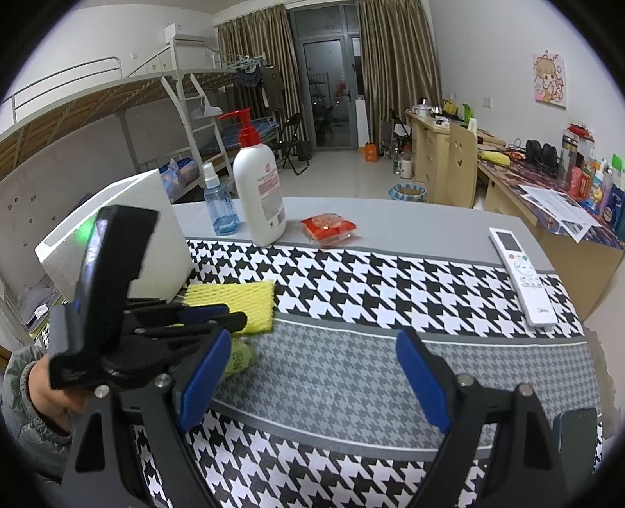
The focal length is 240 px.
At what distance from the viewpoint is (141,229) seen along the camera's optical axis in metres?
0.100

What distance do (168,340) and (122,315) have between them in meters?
0.043

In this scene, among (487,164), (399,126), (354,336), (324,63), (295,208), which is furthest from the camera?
(324,63)

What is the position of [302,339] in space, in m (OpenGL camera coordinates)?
(-0.010, -0.072, -0.227)

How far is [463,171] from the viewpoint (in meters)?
0.806

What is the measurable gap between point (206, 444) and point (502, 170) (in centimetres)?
97.6

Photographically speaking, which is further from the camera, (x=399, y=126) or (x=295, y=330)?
(x=399, y=126)

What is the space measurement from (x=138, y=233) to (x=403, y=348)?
0.146m

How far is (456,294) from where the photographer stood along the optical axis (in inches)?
9.51

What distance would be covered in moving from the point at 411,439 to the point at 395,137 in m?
3.205

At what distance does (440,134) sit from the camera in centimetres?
128.8

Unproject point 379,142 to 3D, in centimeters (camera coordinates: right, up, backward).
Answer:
(97.1, 179.9, -308.1)

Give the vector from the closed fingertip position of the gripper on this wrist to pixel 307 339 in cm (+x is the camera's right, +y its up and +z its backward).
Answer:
(-0.6, -3.5, -9.7)

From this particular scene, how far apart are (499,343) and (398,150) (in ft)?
9.201

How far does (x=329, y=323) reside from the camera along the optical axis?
0.780ft

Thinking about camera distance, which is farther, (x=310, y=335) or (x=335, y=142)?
(x=335, y=142)

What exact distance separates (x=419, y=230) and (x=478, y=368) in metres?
0.232

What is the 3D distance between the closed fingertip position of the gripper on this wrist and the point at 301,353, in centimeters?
9.7

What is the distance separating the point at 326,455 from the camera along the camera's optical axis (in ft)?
0.456

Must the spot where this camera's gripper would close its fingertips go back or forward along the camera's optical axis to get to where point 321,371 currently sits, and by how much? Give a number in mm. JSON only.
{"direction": "forward", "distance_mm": 69}

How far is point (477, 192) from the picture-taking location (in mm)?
787

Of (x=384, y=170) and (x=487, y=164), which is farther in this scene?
(x=384, y=170)

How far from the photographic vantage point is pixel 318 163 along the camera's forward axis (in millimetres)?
3155

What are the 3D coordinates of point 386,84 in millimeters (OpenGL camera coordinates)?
(1050, 2605, -2595)

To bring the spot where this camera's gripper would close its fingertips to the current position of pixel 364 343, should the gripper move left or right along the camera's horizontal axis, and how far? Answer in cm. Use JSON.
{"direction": "right", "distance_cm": 4.7}

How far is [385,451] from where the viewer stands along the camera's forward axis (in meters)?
0.134

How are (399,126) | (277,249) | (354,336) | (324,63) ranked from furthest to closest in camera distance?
(324,63), (399,126), (277,249), (354,336)
